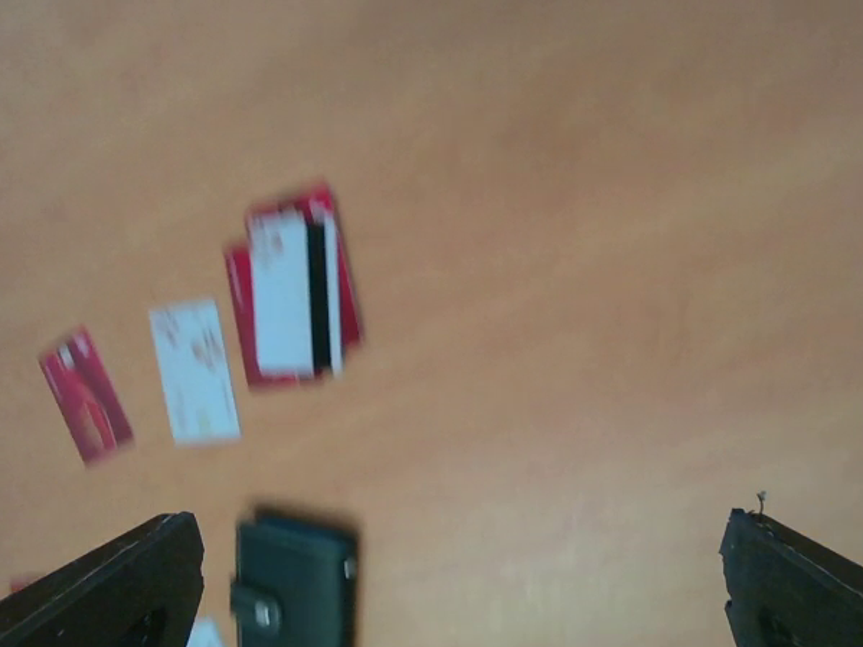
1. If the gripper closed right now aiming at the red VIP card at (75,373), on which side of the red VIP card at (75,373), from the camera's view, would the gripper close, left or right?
right
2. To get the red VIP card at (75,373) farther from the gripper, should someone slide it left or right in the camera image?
left
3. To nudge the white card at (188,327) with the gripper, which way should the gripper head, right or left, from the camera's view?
left
